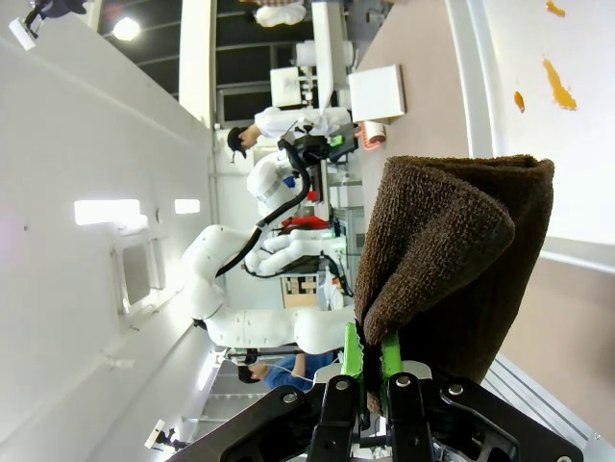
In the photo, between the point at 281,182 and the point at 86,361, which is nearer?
the point at 281,182

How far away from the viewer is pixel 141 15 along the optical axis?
181.70 inches

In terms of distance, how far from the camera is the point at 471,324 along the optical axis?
0.13m

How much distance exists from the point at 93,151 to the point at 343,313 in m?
2.45

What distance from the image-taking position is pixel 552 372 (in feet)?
0.85

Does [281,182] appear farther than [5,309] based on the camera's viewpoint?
No

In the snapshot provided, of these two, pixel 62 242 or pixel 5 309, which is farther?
pixel 62 242

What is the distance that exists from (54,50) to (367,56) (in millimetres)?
2164

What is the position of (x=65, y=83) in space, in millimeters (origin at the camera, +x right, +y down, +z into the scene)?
(-1667, -1115, 1896)

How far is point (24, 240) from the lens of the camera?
5.130ft

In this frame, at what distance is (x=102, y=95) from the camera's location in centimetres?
243.7

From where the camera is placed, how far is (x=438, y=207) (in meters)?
0.10

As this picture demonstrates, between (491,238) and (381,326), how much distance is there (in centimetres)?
4.8

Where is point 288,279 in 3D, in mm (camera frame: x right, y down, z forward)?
(-128, 356, 3287)

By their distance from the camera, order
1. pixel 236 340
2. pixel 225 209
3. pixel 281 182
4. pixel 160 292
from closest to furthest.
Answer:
pixel 236 340
pixel 281 182
pixel 160 292
pixel 225 209

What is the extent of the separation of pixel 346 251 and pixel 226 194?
3.60m

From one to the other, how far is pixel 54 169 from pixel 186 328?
285.3 cm

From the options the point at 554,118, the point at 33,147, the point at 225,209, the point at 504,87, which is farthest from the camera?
the point at 225,209

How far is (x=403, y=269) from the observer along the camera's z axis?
0.366 feet

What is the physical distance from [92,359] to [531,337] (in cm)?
265.1

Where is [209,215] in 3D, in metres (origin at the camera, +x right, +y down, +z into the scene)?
(-1.477, -0.420, 5.415)

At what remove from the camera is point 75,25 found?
6.127 feet

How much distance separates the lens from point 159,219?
11.983 feet
